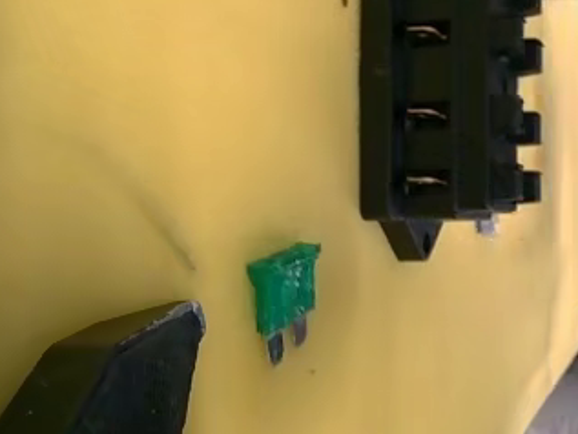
Prompt: Let me know the depth of the spot at (101, 212). Give it in cm.
Response: Approximately 9 centimetres.

Prompt: Quick one: depth of the spot at (474, 210)? Give it in cm.
Response: Approximately 15 centimetres.

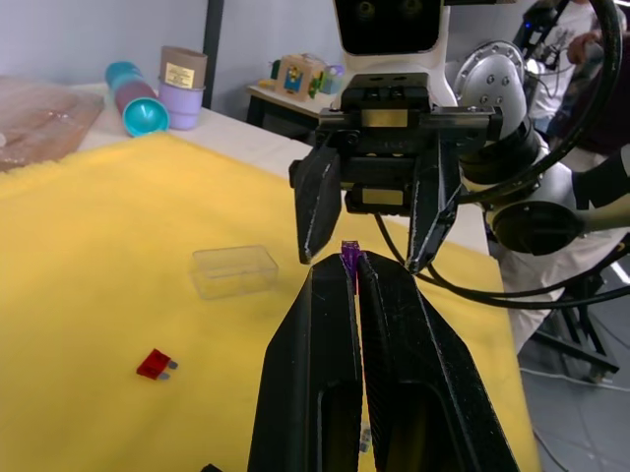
Prompt: Let me know the depth of the spot at (102, 295). Give it in cm.
Response: Approximately 27 centimetres.

Prompt: Quick one: depth of the spot at (168, 212)? Give it in cm.
Response: Approximately 39 centimetres.

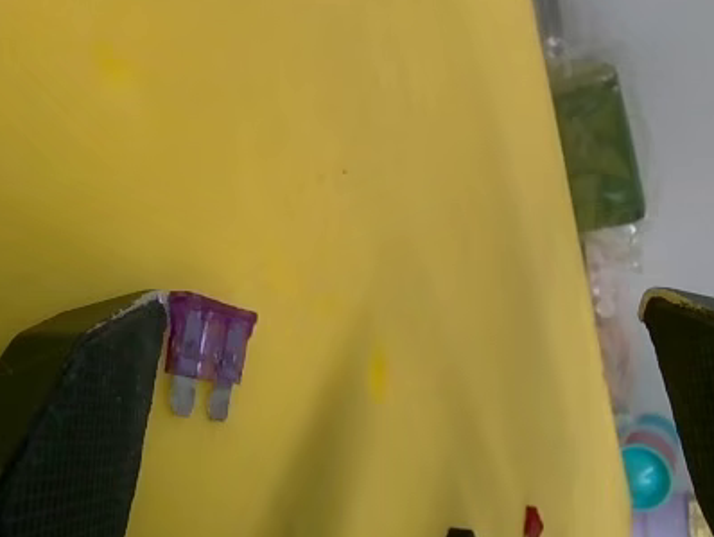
Prompt: Let me know the depth of the spot at (169, 248). Give it in cm.
Response: Approximately 11 centimetres.

Prompt: Quick one: depth of the spot at (625, 460)? Give it in cm.
Response: Approximately 72 centimetres.

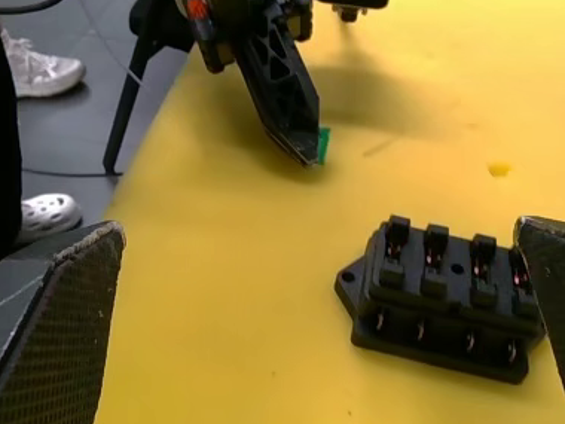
Prompt: Let me know the depth of the spot at (79, 214). Give it in cm.
Response: Approximately 126 centimetres.

Prompt: Quick one: depth of the spot at (546, 200)? Give it in cm.
Response: Approximately 29 centimetres.

